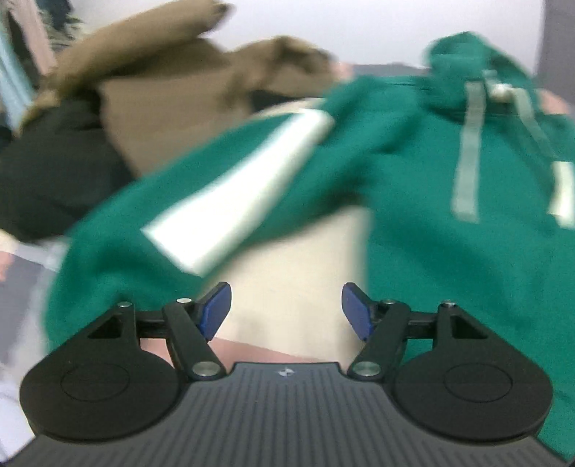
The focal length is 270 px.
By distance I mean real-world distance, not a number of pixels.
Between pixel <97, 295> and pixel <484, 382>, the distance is 27.1 cm.
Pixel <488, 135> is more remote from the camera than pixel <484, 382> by 27.5 cm.
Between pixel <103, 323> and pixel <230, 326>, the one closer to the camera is pixel <103, 323>.
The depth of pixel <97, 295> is 19.9 cm.
